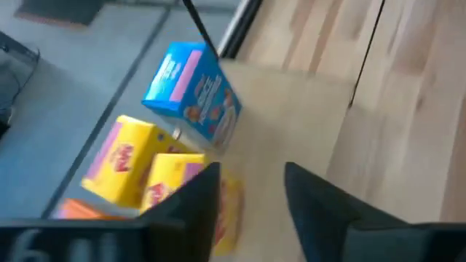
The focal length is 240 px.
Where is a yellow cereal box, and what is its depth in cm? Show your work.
Pixel: (115, 178)
Endpoints: (114, 203), (157, 127)
Size in the image = sqrt((157 - 114)^2 + (203 - 127)^2) = 87 px
Real size ≈ 6.8 cm
Depth = focal length * real size / size in the image = 240 * 6.8 / 87 = 18.8 cm
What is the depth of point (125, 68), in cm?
181.3
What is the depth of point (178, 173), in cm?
17.0
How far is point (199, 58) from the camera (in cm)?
21.0
